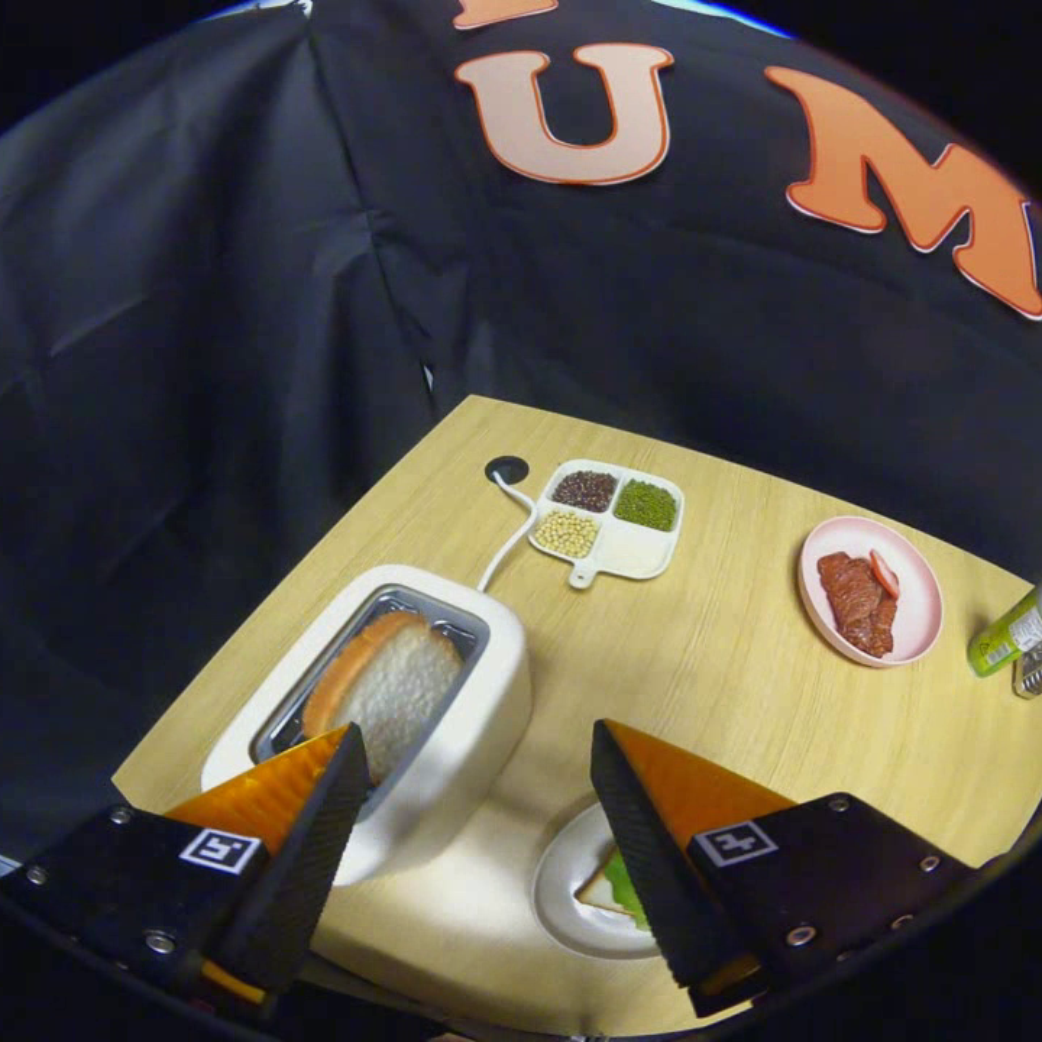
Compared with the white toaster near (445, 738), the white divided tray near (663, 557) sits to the right in the photo.
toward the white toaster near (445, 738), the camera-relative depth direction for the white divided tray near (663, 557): closer
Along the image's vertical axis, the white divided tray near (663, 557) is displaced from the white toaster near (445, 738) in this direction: up.
